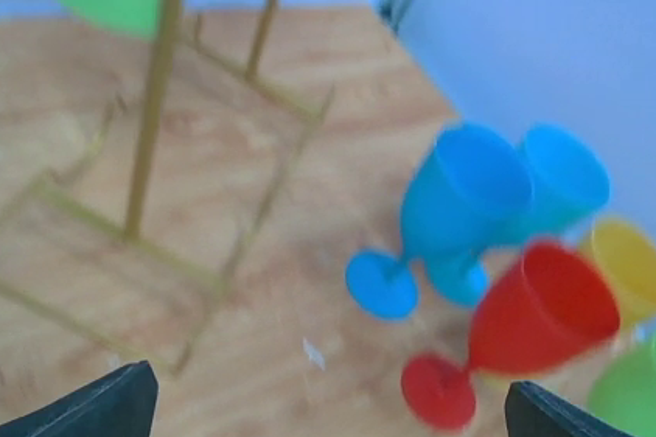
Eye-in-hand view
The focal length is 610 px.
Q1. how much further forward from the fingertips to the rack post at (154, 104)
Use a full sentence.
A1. Moving straight along its axis, the tool tip reaches the level of the rack post at (154, 104) after 0.214 m.

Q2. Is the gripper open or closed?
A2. Open

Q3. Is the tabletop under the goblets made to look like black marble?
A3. No, the tabletop has a light brown wood-grain look.

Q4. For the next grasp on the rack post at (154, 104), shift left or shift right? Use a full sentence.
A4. Aligning the TCP with the rack post at (154, 104) requires a shift to the left.

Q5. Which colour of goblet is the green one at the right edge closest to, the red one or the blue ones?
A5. The red one

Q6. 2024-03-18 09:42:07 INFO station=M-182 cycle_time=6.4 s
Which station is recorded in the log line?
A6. The station recorded is M-182.

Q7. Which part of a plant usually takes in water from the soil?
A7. The roots usually take in water from the soil.

